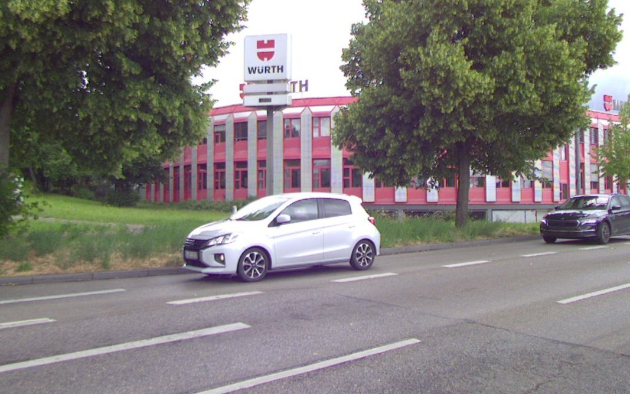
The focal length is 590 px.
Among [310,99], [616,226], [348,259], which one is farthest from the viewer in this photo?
[310,99]

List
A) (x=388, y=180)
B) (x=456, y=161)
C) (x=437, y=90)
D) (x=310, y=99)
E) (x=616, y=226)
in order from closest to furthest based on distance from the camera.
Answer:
(x=437, y=90) → (x=616, y=226) → (x=388, y=180) → (x=456, y=161) → (x=310, y=99)

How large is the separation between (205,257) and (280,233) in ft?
4.34

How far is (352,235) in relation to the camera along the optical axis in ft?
36.2

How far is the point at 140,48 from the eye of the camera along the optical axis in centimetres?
1126

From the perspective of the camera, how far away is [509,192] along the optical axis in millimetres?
40998

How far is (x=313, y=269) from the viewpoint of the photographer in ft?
36.7

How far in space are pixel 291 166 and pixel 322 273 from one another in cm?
3043

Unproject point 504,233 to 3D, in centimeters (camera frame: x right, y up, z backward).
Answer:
(599, -110, -1881)

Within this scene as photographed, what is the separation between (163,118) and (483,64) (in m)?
10.8

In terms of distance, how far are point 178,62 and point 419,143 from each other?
372 inches

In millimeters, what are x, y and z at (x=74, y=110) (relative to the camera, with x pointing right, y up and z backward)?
(-4904, 1700, -11708)

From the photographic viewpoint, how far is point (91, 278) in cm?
1040

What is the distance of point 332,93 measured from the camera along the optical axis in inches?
1587

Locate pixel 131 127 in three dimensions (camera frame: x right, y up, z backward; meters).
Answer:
(-3.96, 1.46, -12.50)

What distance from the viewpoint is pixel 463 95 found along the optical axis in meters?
16.1

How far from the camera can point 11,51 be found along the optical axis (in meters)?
10.2

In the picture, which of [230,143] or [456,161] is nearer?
[456,161]

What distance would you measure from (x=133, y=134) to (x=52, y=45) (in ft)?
9.90

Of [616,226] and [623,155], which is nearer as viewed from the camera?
[616,226]

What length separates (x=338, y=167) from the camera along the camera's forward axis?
130ft

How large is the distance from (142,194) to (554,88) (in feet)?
145

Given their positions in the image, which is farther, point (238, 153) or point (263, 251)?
point (238, 153)
